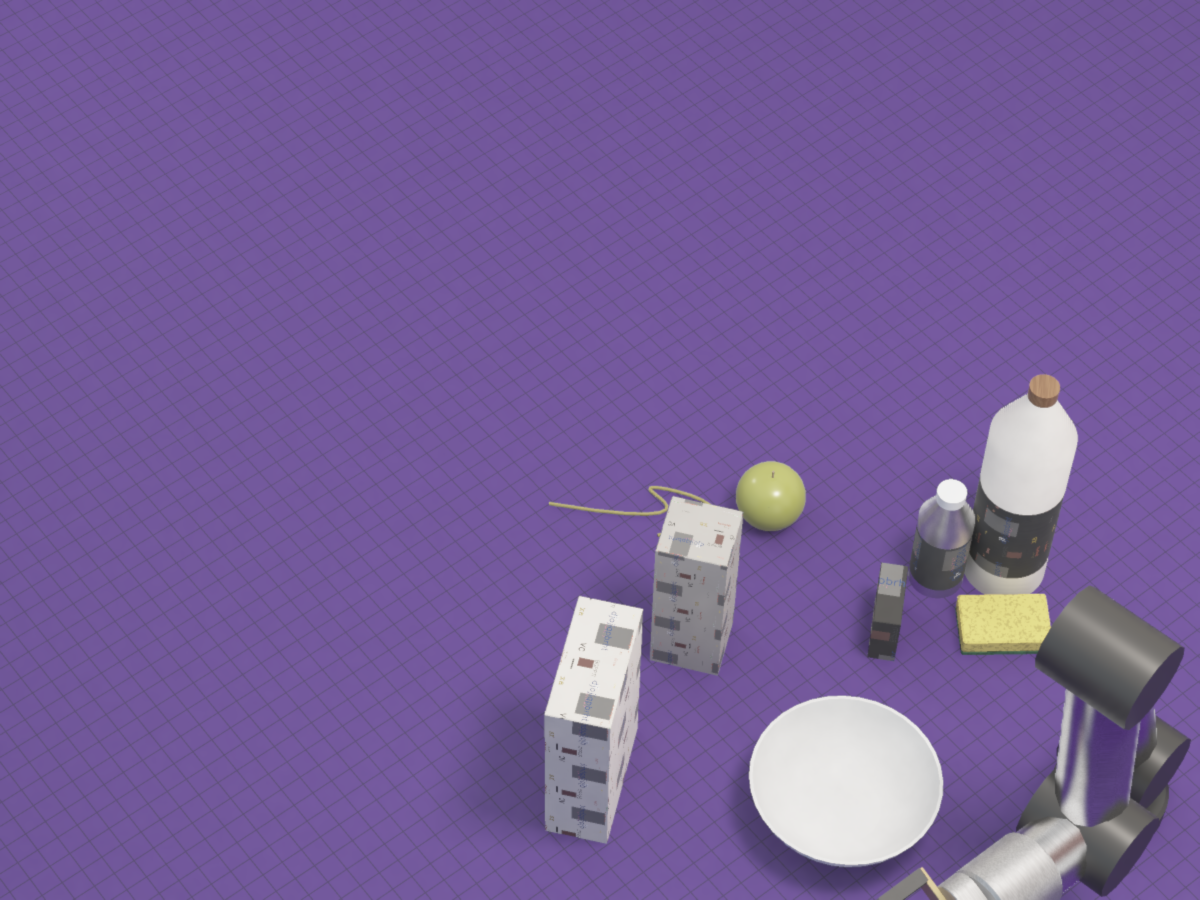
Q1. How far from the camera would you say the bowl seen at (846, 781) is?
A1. 2.77 m

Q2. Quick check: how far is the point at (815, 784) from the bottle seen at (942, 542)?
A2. 0.29 m

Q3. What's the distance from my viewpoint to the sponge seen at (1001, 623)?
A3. 2.86 m

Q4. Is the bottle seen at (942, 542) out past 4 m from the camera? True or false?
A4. False

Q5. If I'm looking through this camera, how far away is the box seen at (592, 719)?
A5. 2.55 m

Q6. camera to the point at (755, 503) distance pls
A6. 2.91 m

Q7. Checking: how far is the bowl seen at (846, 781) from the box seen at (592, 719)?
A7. 0.34 m

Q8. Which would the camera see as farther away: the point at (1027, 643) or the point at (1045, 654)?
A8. The point at (1027, 643)

